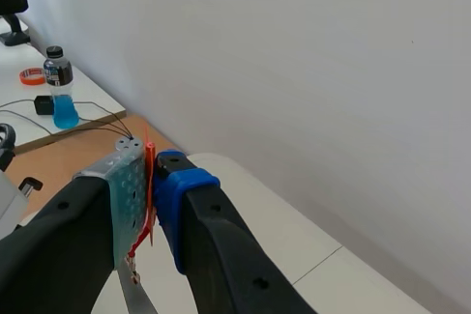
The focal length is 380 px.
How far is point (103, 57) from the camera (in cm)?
119.2
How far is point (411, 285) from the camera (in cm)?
60.4
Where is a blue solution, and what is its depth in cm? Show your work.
Pixel: (64, 113)
Opposite edges: (66, 95), (66, 128)
Size in the image = 128 − 95 = 33 px
True size ≈ 9.4 cm
Depth = focal length × true size ÷ size in the image = 380 × 9.4 ÷ 33 = 108.2 cm
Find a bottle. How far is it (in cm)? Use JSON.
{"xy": [58, 68], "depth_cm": 93.9}
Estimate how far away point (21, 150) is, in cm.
98.2
